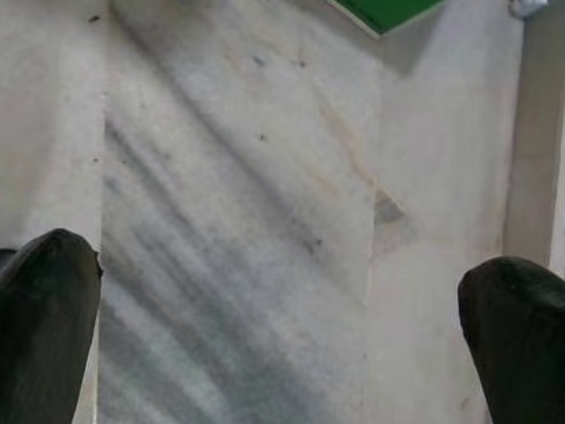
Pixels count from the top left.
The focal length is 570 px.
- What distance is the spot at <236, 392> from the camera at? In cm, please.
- Around 64.2 cm.
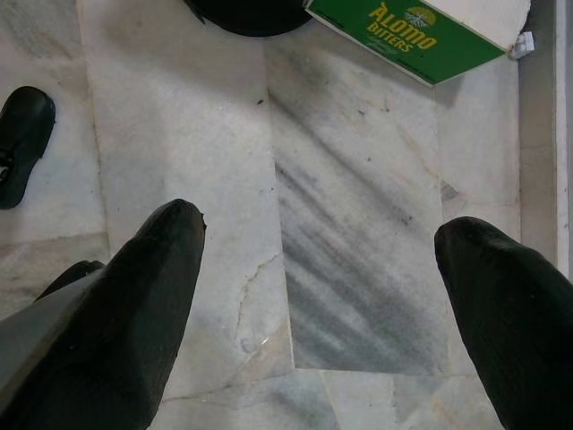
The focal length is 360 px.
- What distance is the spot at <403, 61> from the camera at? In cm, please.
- Around 62.1 cm.
